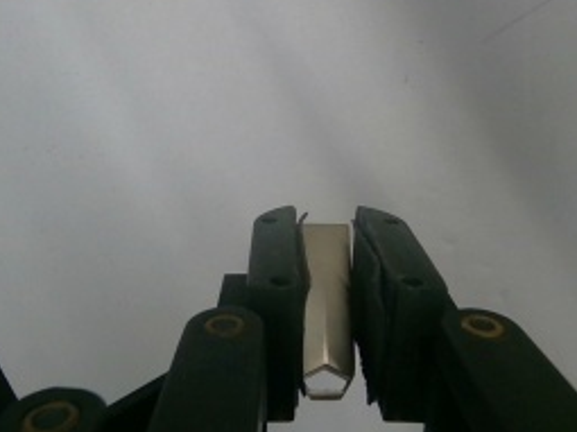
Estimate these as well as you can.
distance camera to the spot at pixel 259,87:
17.5 cm
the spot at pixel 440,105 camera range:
16.8 cm
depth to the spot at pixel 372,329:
8.3 cm
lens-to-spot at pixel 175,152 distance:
17.7 cm
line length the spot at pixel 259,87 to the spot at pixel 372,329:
11.5 cm
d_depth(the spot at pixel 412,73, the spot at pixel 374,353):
8.8 cm
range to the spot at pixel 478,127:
16.7 cm
